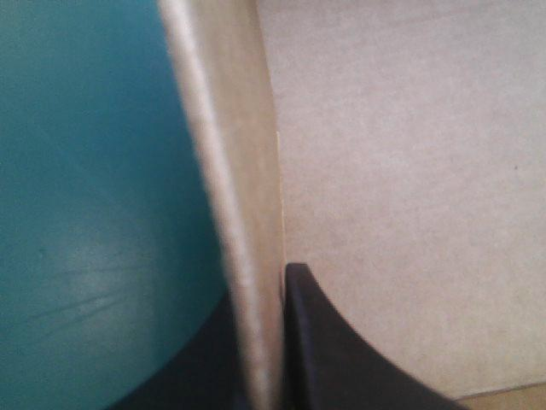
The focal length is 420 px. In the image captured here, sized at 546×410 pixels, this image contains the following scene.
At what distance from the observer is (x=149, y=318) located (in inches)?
6.74

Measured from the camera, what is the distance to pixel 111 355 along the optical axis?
172 millimetres

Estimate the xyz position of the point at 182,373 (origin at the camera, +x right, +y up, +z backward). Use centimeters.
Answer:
(-1.4, -3.1, -6.9)

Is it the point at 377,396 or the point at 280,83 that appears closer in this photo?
the point at 377,396

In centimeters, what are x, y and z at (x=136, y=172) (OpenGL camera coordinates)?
(-5.3, 0.4, -16.7)

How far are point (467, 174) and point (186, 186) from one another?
0.11 meters

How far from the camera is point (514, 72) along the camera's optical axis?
0.16 m

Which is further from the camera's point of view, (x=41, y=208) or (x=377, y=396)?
(x=41, y=208)

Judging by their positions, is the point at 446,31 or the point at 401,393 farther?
the point at 446,31

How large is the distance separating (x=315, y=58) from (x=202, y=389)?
129 millimetres

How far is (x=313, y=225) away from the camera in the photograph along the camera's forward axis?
0.16 m

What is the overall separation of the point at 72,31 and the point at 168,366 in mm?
140

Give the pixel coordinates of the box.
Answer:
[243, 188]

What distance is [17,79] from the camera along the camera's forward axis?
16.4 centimetres

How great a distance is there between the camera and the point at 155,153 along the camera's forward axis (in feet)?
0.55

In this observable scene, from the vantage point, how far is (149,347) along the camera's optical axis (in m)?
0.17

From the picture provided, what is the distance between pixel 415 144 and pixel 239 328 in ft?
0.36

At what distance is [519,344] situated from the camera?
0.16 m
